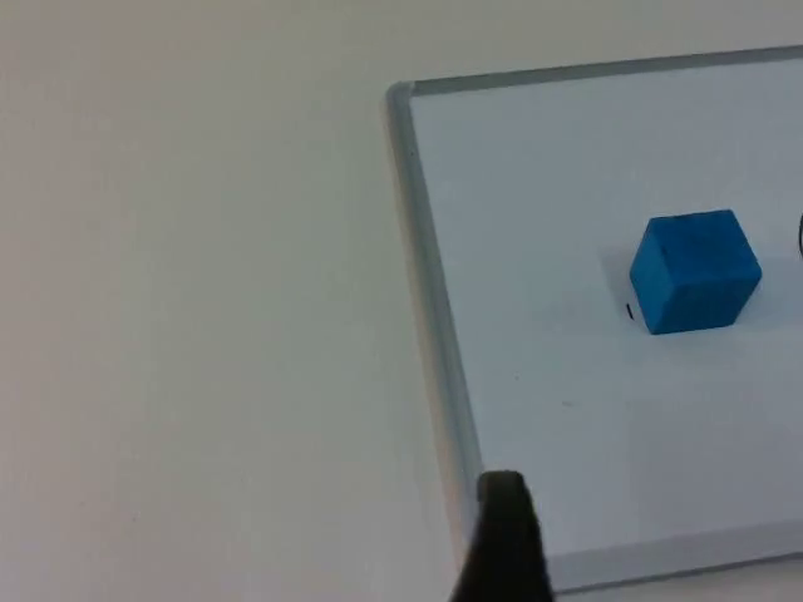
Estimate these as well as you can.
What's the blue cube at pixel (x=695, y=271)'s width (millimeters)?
74 millimeters

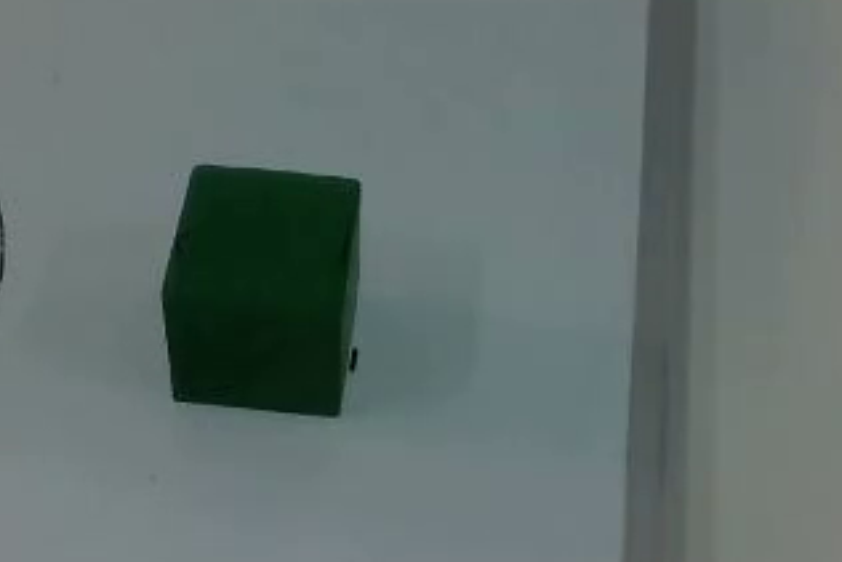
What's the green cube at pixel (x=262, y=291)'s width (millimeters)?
51 millimeters

